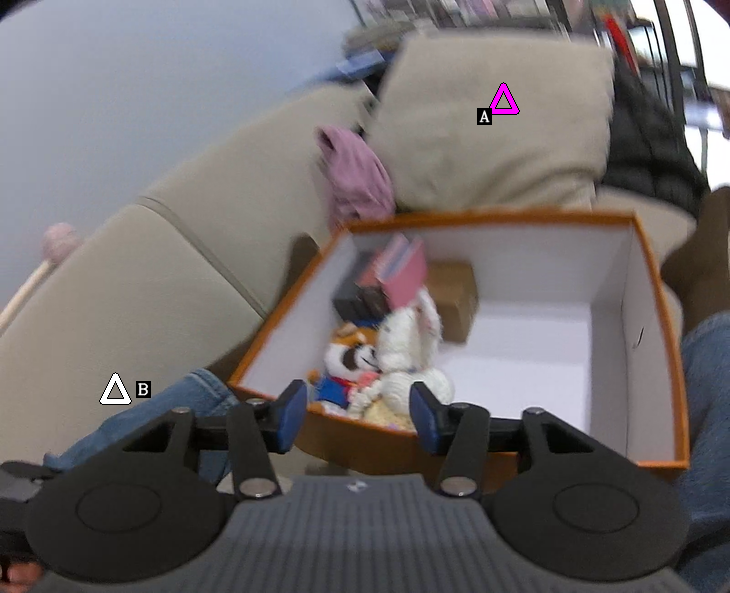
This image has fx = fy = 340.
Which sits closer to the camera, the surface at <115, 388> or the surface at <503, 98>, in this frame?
The surface at <115, 388>
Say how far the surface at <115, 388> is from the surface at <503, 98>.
26.7 inches
